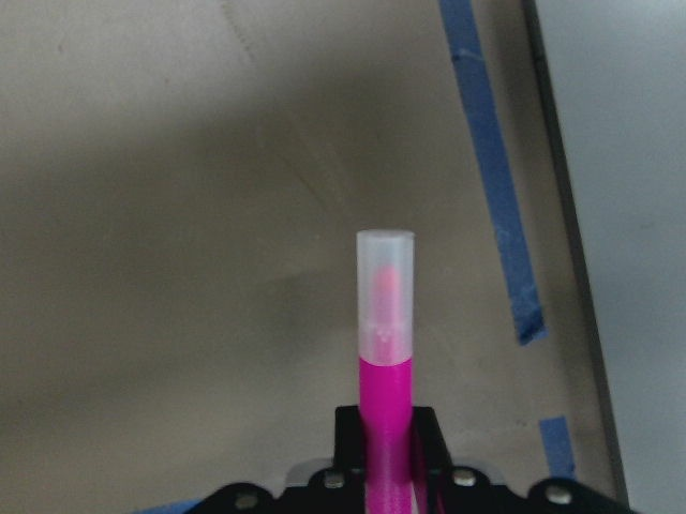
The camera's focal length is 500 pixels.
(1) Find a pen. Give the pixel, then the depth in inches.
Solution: (383, 354), 5in
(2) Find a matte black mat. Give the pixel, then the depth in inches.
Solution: I don't see a matte black mat.
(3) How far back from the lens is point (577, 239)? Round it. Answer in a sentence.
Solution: The depth is 7in.
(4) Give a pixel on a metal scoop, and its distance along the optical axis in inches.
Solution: There isn't a metal scoop in this view.
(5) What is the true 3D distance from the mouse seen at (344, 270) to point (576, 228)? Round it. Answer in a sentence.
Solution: I can't spot any mouse.
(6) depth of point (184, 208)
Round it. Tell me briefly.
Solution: About 7in from the camera.
